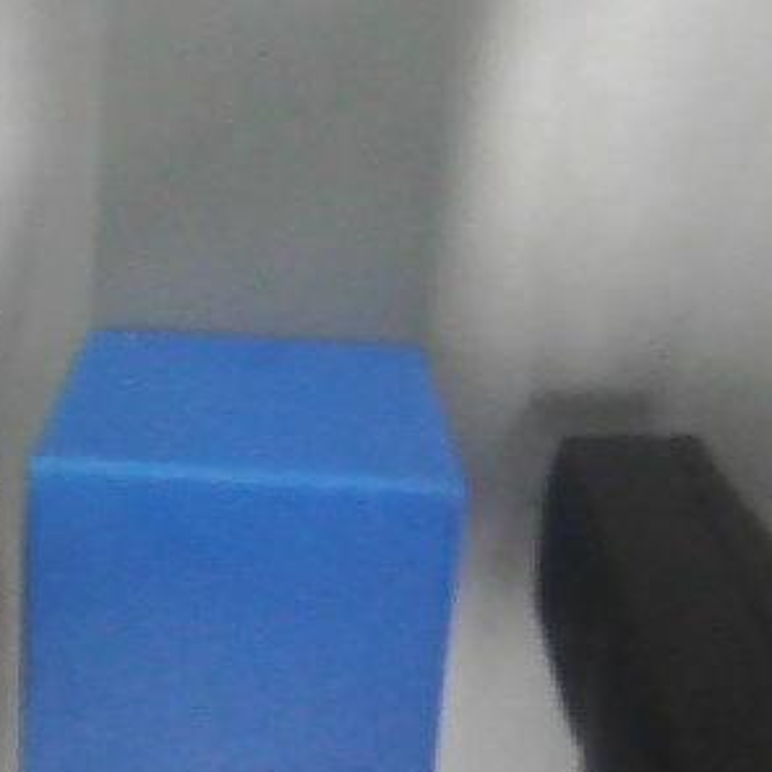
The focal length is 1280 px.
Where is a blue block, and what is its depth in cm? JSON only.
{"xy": [243, 504], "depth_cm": 10.4}
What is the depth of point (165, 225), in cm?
12.7
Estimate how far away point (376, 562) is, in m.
0.10
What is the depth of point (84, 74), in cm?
12.4
